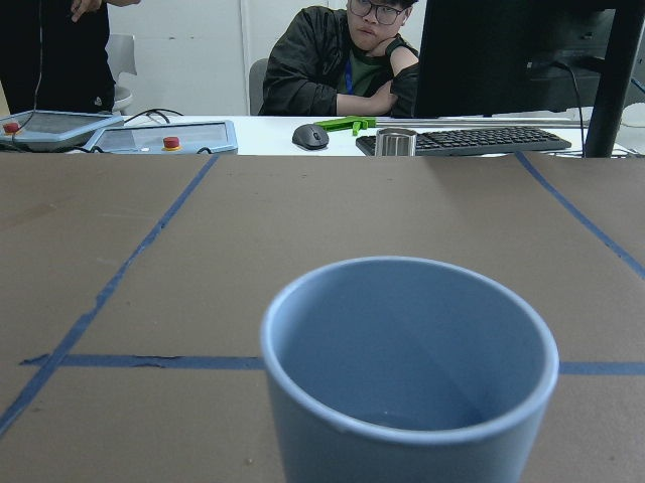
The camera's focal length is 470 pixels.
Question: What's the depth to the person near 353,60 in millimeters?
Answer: 1326

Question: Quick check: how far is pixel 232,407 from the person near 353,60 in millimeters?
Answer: 1245

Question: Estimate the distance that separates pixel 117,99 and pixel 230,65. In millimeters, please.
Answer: 788

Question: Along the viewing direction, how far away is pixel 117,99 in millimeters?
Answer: 1729

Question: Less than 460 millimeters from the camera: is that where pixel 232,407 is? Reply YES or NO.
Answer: YES

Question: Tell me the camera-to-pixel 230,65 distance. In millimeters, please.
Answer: 2366

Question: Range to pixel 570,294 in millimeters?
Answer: 336

